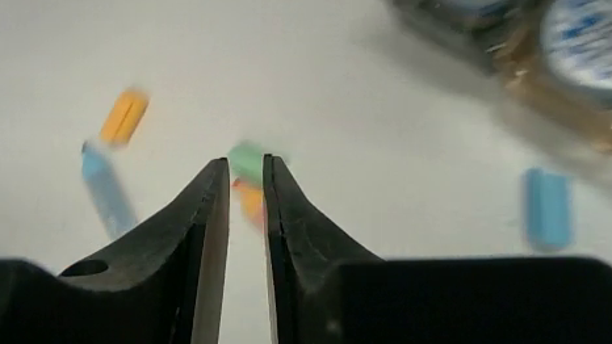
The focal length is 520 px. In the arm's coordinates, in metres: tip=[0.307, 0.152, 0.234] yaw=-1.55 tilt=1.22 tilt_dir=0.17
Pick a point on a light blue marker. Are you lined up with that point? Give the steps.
Light blue marker: at (110, 202)
Where the gripper would land, going straight down: (382, 222)
Error right in the image ≈ -0.209 m
Error up in the image ≈ 0.023 m
Image right, in the arm's axes = (cos(yaw), sin(yaw)) = (cos(-1.55), sin(-1.55)) = (0.021, -1.000)
Image up, in the arm's axes = (-sin(yaw), cos(yaw)) = (1.000, 0.021)
Move = error right * image right + error up * image up = -0.209 * (0.021, -1.000) + 0.023 * (1.000, 0.021) = (0.019, 0.209) m
Goal = tip + move = (0.307, 0.152) + (0.019, 0.209) = (0.326, 0.361) m
Distance to move = sqrt(0.019^2 + 0.209^2) = 0.210 m
Lined up (within 0.02 m)? 0.210 >= 0.02, so no
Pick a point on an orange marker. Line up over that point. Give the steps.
Orange marker: at (131, 104)
Where the gripper would land, going straight down: (382, 222)
Error right in the image ≈ -0.188 m
Error up in the image ≈ 0.100 m
Image right, in the arm's axes = (cos(yaw), sin(yaw)) = (cos(-1.55), sin(-1.55)) = (0.021, -1.000)
Image up, in the arm's axes = (-sin(yaw), cos(yaw)) = (1.000, 0.021)
Move = error right * image right + error up * image up = -0.188 * (0.021, -1.000) + 0.100 * (1.000, 0.021) = (0.096, 0.190) m
Goal = tip + move = (0.307, 0.152) + (0.096, 0.190) = (0.403, 0.342) m
Distance to move = sqrt(0.096^2 + 0.190^2) = 0.213 m
Lined up already (within 0.02 m)? 0.213 >= 0.02, so no
